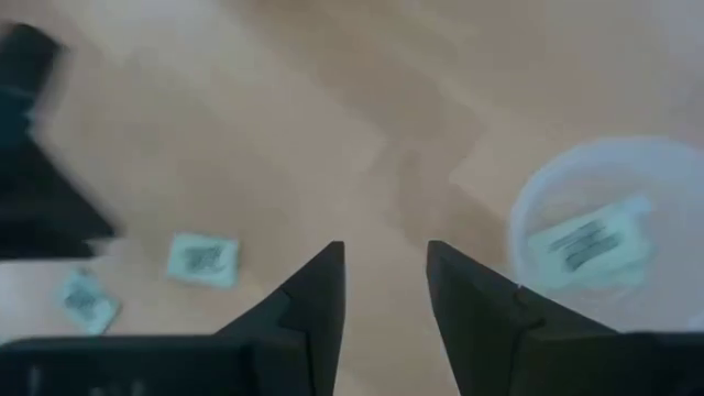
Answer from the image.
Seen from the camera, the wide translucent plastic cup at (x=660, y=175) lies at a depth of 0.211m.
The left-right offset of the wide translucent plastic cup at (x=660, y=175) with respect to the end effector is 0.175m right.
